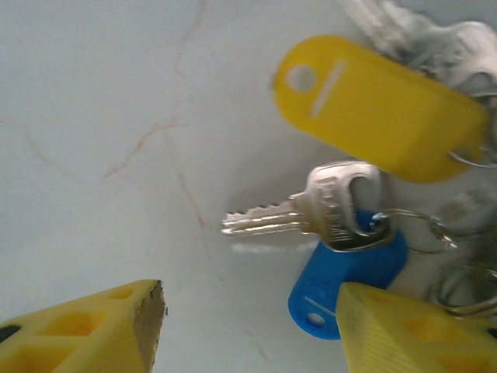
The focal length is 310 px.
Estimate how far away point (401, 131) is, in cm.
6.5
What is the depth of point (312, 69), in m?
0.070
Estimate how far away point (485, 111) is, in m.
0.062
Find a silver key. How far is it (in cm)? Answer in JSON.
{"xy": [335, 205], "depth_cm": 8.4}
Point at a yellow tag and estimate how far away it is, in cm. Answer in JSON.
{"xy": [380, 109], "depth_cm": 6.5}
